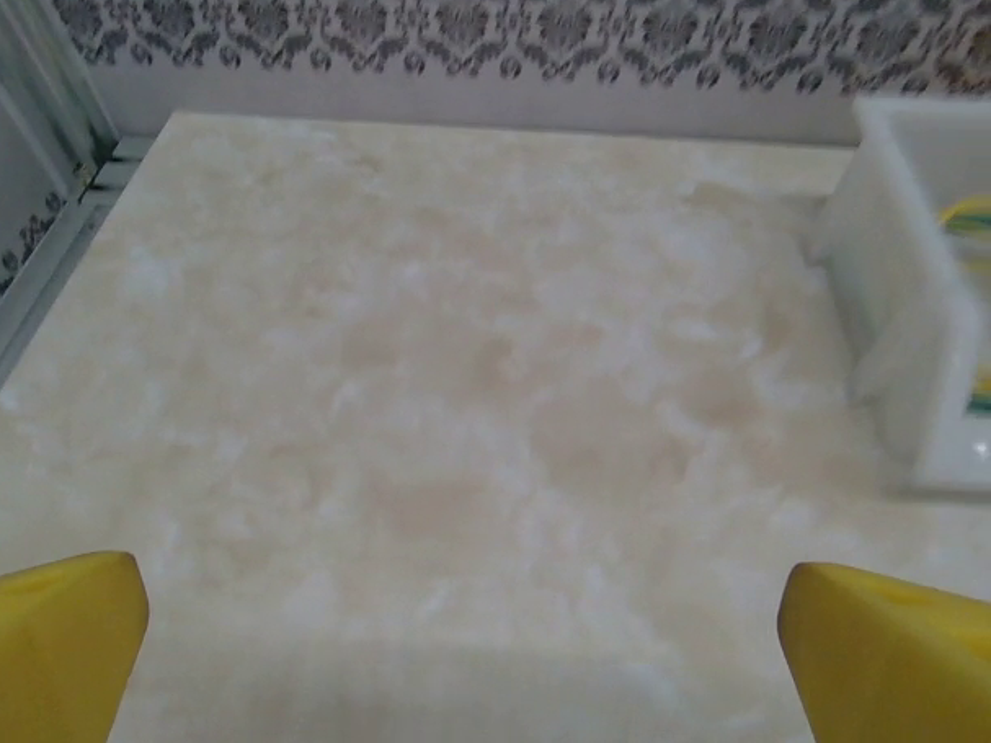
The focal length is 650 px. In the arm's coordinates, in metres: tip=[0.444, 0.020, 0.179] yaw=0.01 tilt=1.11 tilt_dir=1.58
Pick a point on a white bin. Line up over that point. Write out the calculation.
White bin: at (913, 311)
Where the gripper would land: (455, 739)
Offset right in the image ~ 0.190 m
Offset up in the image ~ 0.149 m
Image right, in the arm's axes = (cos(yaw), sin(yaw)) = (cos(0.01), sin(0.01)) = (1.000, 0.010)
Image up, in the arm's axes = (-sin(yaw), cos(yaw)) = (-0.010, 1.000)
Move = offset right * image right + offset up * image up = 0.190 * (1.000, 0.010) + 0.149 * (-0.010, 1.000) = (0.189, 0.151) m
Goal = tip + move = (0.444, 0.020) + (0.189, 0.151) = (0.633, 0.171) m
Length of the move = sqrt(0.189**2 + 0.151**2) = 0.242 m
Already lined up (within 0.02 m)? 0.242 >= 0.02, so no
